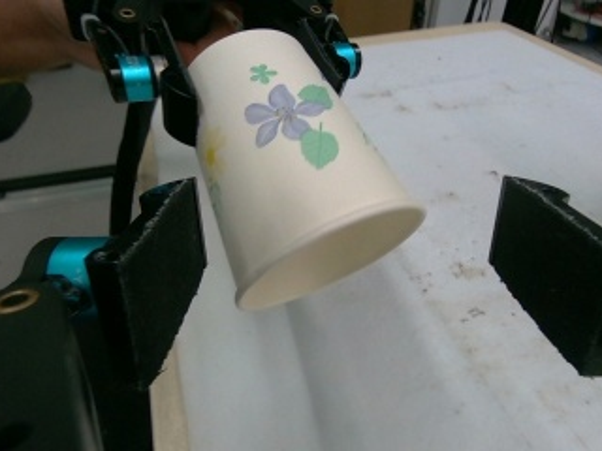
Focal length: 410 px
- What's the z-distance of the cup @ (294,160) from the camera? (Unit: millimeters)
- 116 mm
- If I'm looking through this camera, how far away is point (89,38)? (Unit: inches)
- 5.9 in
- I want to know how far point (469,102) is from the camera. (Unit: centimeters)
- 41.4 cm
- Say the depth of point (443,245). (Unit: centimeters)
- 26.6 cm
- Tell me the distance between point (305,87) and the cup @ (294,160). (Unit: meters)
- 0.030 m
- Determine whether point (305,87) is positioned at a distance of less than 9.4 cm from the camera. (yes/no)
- No
